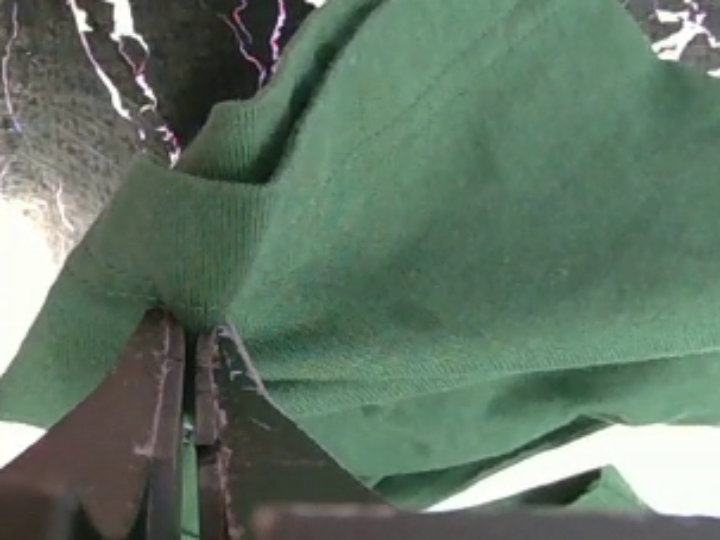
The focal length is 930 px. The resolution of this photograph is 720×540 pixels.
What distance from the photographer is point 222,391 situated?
0.354ft

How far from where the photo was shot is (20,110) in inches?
11.10

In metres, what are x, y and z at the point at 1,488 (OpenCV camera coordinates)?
(-0.013, 0.008, 0.033)

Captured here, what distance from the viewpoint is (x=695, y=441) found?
35.1cm

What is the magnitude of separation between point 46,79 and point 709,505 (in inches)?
10.85

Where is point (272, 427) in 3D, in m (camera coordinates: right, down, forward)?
(-0.009, 0.016, 0.098)

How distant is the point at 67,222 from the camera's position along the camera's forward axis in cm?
29.4

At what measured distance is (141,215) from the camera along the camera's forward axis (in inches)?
5.41

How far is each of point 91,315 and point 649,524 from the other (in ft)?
0.39

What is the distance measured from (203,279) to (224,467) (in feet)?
0.19

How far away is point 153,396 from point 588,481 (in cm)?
25.4

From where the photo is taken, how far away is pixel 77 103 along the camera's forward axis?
0.28 m

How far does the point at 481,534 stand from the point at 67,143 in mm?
276

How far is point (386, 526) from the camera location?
3.4 centimetres

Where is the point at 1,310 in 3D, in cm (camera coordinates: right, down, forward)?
(-11.9, 1.4, 29.5)

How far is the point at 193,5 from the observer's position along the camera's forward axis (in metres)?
0.29

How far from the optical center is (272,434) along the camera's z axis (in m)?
0.10
